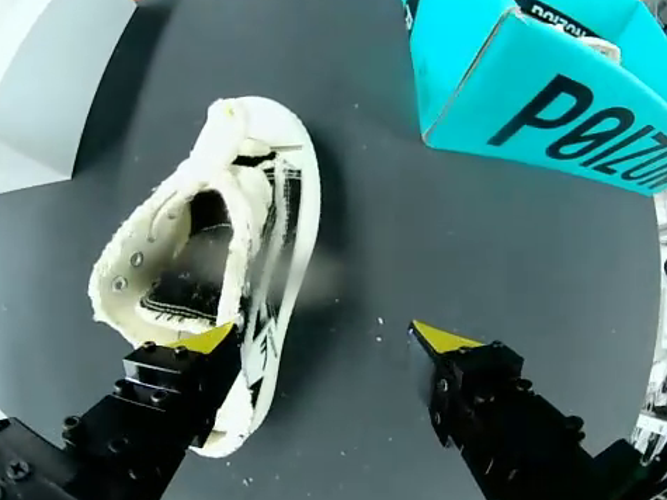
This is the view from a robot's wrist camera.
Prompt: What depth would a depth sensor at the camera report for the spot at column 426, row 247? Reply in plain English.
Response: It's roughly 9 inches from the lens.

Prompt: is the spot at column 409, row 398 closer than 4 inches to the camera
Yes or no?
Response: No.

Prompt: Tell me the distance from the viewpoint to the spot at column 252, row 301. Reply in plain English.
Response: Approximately 6 inches.

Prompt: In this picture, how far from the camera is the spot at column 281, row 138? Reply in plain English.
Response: Maybe 7 inches.

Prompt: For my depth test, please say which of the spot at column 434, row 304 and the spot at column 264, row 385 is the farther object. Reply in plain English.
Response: The spot at column 434, row 304 sits farther back.

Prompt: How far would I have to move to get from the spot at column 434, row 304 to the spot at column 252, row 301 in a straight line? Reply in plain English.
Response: My estimate is 6 inches.

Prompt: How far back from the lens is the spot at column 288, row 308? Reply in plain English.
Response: Somewhere near 8 inches.

